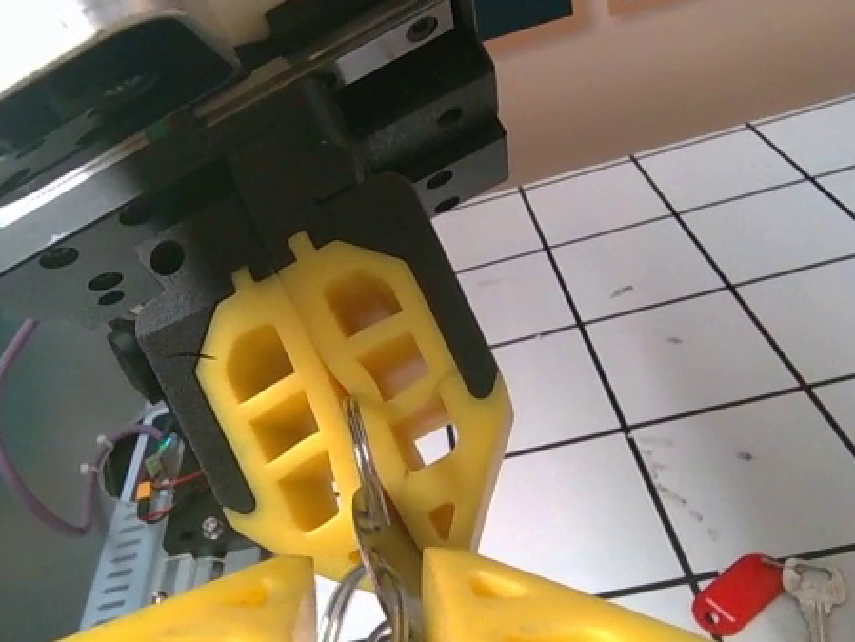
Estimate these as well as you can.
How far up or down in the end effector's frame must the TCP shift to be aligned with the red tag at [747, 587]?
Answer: Down 7.5 inches.
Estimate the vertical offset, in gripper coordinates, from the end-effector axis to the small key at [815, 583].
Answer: Down 7.2 inches.
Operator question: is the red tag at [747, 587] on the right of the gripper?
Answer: Yes.
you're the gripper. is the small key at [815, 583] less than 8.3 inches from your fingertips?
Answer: No.
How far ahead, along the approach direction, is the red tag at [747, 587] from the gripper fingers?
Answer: 7.1 inches.
